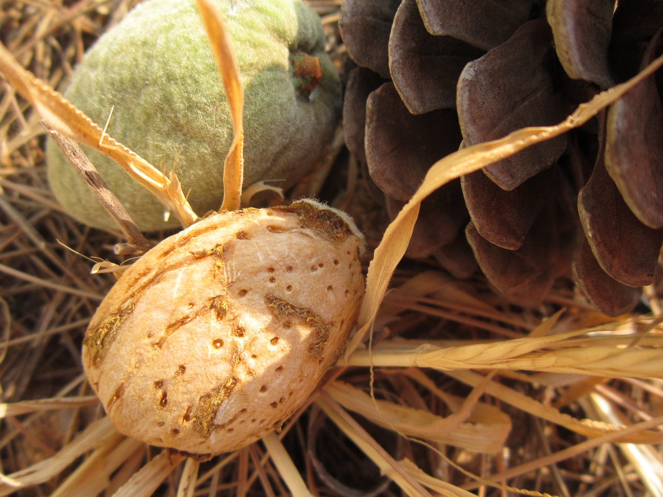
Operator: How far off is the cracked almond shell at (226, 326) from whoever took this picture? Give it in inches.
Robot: 2.4 in.
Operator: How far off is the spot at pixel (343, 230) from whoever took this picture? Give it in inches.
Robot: 2.7 in.
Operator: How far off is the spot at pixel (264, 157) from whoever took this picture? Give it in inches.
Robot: 3.0 in.
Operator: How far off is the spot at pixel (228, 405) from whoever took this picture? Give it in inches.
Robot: 2.4 in.
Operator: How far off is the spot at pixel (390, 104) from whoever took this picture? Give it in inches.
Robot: 2.8 in.
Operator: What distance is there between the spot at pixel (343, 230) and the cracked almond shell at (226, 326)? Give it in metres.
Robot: 0.017 m.
